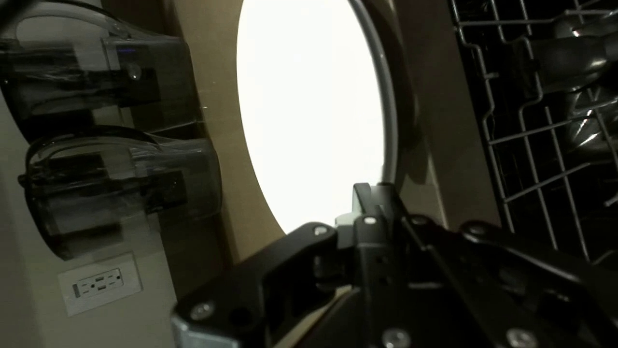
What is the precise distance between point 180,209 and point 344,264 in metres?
0.52

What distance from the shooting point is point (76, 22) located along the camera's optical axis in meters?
0.52

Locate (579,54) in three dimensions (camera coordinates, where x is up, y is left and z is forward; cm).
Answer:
(11.7, -26.0, 34.4)

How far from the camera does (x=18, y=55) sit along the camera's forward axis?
1.611 ft

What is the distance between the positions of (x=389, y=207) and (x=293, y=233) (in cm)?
4.7

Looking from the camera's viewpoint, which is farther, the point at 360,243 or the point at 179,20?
the point at 179,20

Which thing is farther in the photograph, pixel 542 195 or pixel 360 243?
pixel 542 195

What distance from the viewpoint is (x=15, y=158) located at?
617mm

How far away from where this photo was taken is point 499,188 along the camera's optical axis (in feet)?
1.09

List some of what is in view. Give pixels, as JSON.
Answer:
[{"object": "plate", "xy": [313, 106]}]

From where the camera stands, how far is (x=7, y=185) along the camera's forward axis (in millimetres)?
609

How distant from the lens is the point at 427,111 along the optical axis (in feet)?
0.59

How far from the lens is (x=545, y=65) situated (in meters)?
0.34

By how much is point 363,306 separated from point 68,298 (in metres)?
0.73

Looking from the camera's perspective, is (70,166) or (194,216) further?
(194,216)

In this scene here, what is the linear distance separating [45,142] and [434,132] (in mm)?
500

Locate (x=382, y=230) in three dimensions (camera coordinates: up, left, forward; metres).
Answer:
(-0.020, -0.025, 0.125)

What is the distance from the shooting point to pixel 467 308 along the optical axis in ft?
0.27
